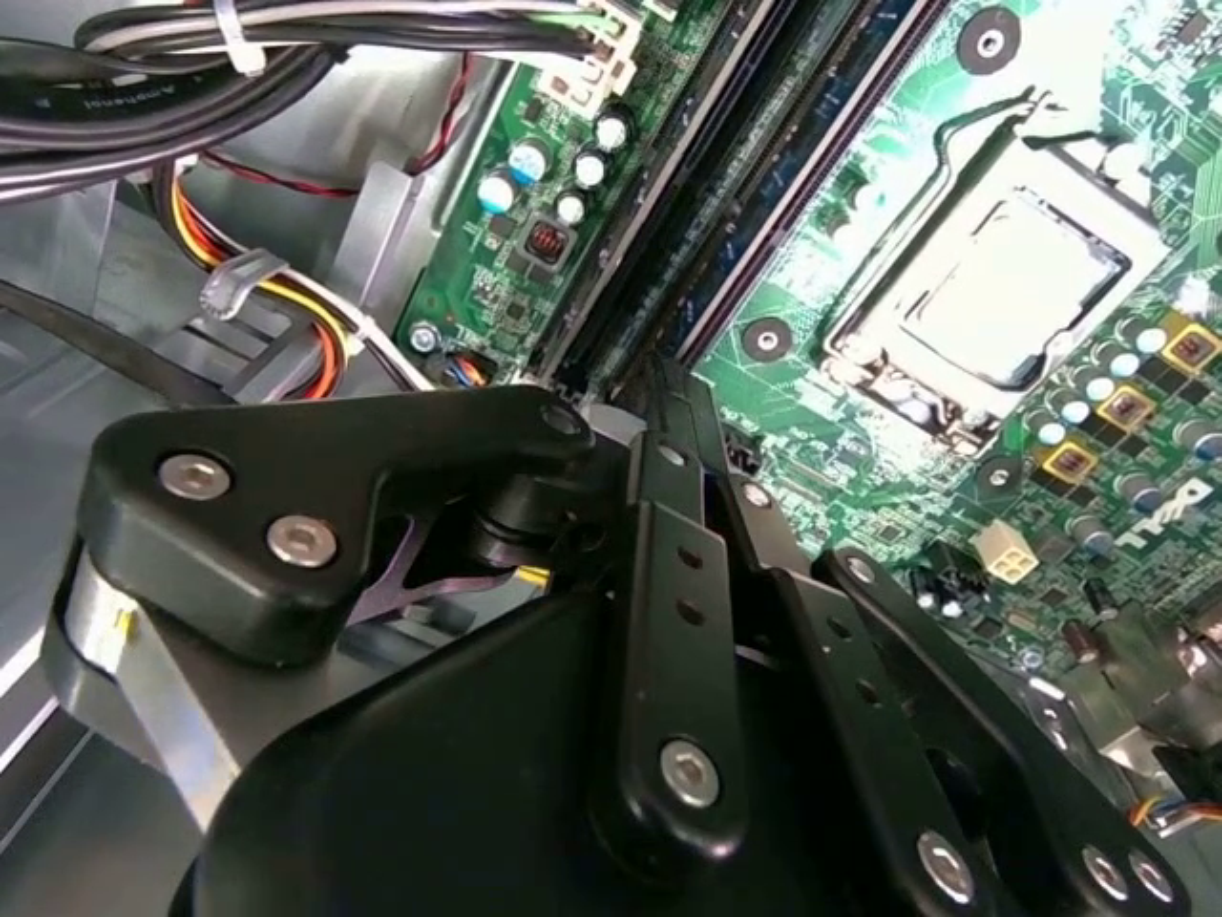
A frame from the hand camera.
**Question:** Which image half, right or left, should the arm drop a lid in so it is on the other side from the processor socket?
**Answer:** Left.

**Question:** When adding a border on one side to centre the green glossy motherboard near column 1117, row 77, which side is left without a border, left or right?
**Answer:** Left.

